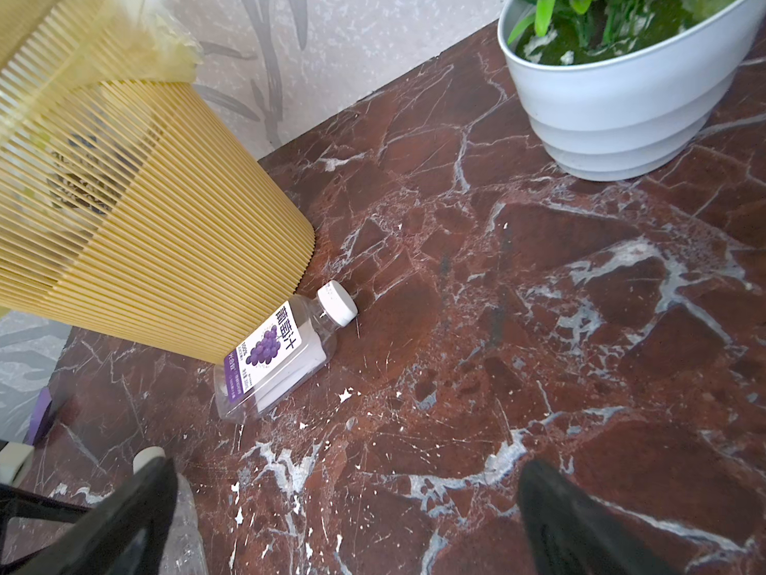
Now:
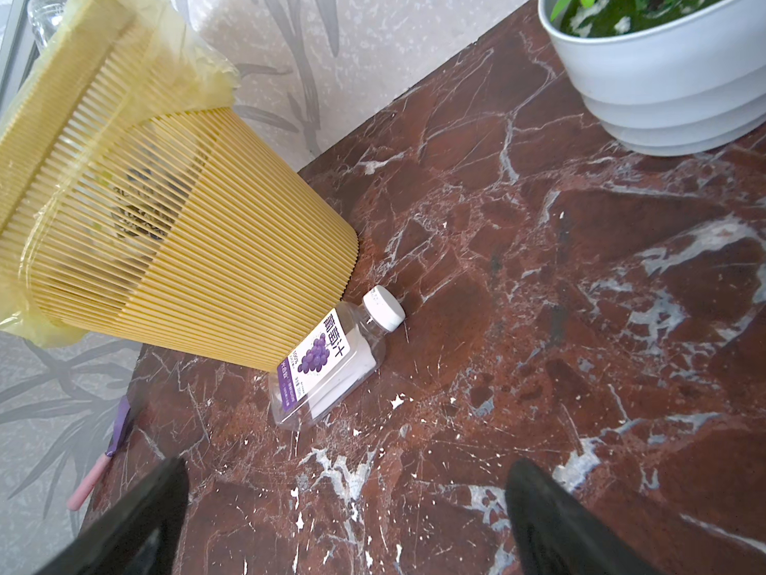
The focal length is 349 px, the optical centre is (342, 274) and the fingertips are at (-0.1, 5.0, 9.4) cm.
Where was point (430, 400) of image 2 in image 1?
[377, 394]
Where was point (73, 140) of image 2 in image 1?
[6, 93]
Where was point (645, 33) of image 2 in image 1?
[585, 67]
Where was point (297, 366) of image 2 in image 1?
[245, 357]
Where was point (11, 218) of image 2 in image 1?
out of view
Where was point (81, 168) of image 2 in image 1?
[14, 126]
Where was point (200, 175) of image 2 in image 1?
[152, 150]
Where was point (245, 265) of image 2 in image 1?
[197, 250]
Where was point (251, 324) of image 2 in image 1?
[198, 312]
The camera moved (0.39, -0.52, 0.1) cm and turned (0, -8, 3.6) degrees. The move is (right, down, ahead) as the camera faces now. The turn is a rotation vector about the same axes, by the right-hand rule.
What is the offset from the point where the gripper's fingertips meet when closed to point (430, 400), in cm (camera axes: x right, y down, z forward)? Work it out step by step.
Match in image 1: (377, 394)
Lens distortion: small
With the camera's turn undone = (377, 394) rotated by (0, 8, -3.6) degrees = (435, 393)
Shift in y = 393 - 400 = -7 px, too small to triangulate
Depth by eye ≈ 28.6 cm
Right of the camera ≈ 7.2 cm
Down from the camera ≈ 9.7 cm
From the fingertips = (right, down, depth) - fingertips = (7.2, 9.7, 28.6) - (-0.1, 5.0, 9.4) = (7.3, 4.7, 19.2) cm
Would the fingertips close on that exact spot? no
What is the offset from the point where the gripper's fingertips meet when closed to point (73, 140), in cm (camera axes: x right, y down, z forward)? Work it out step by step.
Match in image 1: (6, 93)
Lens distortion: small, but non-square pixels can throw off triangulation
Depth by eye ≈ 21.9 cm
Right of the camera ≈ -16.9 cm
Down from the camera ≈ -7.9 cm
From the fingertips = (right, down, depth) - fingertips = (-16.9, -7.9, 21.9) - (-0.1, 5.0, 9.4) = (-16.8, -12.9, 12.5) cm
Would the fingertips close on that exact spot? no
